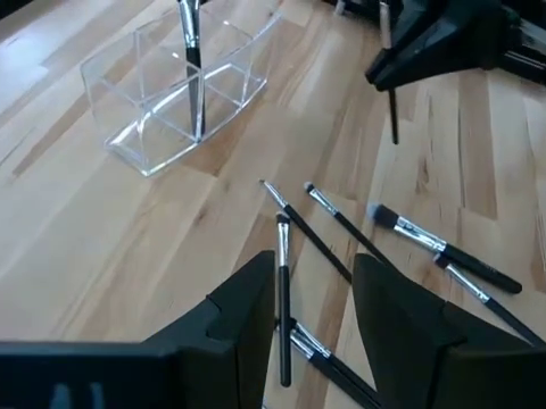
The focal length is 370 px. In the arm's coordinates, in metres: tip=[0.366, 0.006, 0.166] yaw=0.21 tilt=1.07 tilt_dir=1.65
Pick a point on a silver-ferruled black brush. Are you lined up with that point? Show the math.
Silver-ferruled black brush: pixel (385, 216)
Spot straight below the gripper: (247, 400)
Error right in the picture ≈ 0.108 m
Error up in the picture ≈ 0.148 m
Picture right, in the arm's axes = (cos(yaw), sin(yaw)) = (cos(0.21), sin(0.21)) = (0.978, 0.208)
Picture up, in the arm's axes = (-sin(yaw), cos(yaw)) = (-0.208, 0.978)
Move = error right * picture right + error up * picture up = 0.108 * (0.978, 0.208) + 0.148 * (-0.208, 0.978) = (0.075, 0.167) m
Goal = tip + move = (0.366, 0.006) + (0.075, 0.167) = (0.441, 0.173) m
Distance to move = sqrt(0.075^2 + 0.167^2) = 0.183 m
Lined up (within 0.02 m)? 0.183 >= 0.02, so no
